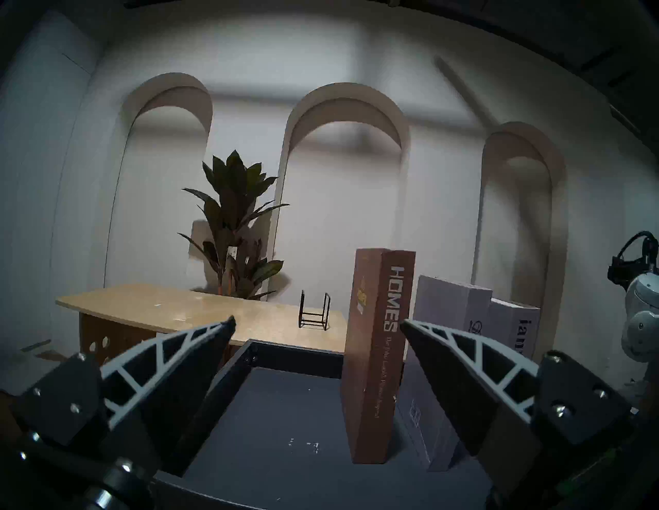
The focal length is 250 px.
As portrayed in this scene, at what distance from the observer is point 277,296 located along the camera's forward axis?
5.612ft

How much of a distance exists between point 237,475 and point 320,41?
2140 mm

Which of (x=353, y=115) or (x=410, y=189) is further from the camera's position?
(x=353, y=115)

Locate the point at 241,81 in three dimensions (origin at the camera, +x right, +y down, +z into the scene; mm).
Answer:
(-548, -1140, 1519)

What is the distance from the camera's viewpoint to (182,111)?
1.69m

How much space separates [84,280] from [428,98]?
8.793 feet

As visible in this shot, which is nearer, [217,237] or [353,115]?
[217,237]

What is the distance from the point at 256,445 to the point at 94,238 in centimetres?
201.7

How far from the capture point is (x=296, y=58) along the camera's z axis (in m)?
1.53

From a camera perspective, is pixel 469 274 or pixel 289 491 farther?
pixel 469 274

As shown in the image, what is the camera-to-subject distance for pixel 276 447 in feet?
0.94

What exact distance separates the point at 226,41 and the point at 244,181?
1201mm

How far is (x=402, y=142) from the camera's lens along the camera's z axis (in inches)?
65.83

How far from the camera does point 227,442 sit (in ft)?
0.92

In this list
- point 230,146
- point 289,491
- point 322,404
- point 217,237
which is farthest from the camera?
point 230,146

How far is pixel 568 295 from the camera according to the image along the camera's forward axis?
4.934ft

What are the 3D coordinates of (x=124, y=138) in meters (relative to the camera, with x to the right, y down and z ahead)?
(-1.525, -0.880, 1.648)

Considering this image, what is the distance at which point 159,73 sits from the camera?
1512mm

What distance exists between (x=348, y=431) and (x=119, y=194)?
7.241ft

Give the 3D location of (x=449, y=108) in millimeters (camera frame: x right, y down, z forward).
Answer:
(831, -964, 1529)

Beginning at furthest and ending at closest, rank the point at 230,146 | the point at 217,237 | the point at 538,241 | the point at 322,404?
the point at 538,241, the point at 230,146, the point at 217,237, the point at 322,404

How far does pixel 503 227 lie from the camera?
1.71m

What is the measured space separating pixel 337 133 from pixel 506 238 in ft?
4.72
